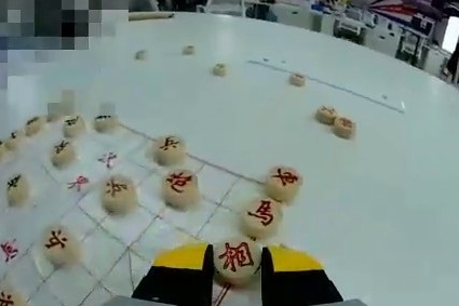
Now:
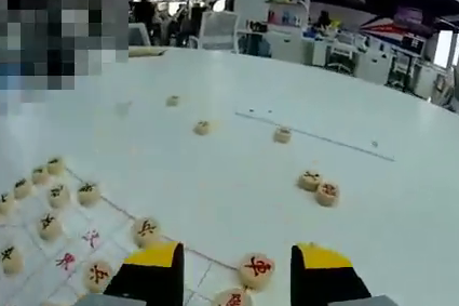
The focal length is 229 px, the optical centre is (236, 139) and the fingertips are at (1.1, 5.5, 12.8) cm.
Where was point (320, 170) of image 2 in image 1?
[335, 109]
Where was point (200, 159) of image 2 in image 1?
[218, 94]
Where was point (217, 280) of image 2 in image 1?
[244, 192]
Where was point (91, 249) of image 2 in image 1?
[107, 169]
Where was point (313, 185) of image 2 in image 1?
[330, 118]
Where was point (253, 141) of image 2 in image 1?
[268, 83]
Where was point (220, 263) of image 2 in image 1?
[246, 177]
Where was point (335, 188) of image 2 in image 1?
[351, 123]
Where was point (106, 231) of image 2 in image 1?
[124, 153]
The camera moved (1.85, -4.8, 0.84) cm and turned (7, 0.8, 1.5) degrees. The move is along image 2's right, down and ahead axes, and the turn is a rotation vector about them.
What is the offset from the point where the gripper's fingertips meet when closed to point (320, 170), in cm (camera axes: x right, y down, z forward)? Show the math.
Same point in image 1: (335, 109)
Lens distortion: too large to triangulate
Depth by eye ≈ 27.7 cm
Right of the camera ≈ 10.9 cm
Down from the camera ≈ 3.9 cm
Offset = (right, down, depth) - fingertips = (10.9, 3.9, 27.7) - (1.1, 5.5, 12.8) = (9.8, -1.6, 14.9) cm
Is that point where the fingertips would close? no
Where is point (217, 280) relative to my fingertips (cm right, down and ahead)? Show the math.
Same point in image 1: (244, 192)
Lens distortion: too large to triangulate
Depth by eye ≈ 14.9 cm
Right of the camera ≈ -1.4 cm
Down from the camera ≈ 10.6 cm
Offset = (right, down, depth) - fingertips = (-1.4, 10.6, 14.9) - (1.1, 5.5, 12.8) = (-2.5, 5.1, 2.1) cm
Is that point where the fingertips would close? no
